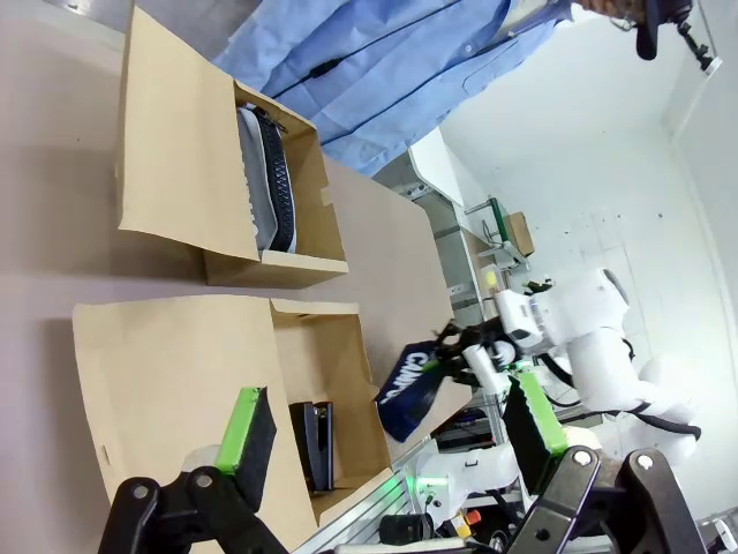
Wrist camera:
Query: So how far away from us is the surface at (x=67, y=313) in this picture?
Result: Looks like 1.0 ft.
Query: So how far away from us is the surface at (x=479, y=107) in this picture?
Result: Looks like 8.8 ft.
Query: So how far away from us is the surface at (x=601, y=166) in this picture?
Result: Looks like 9.8 ft.
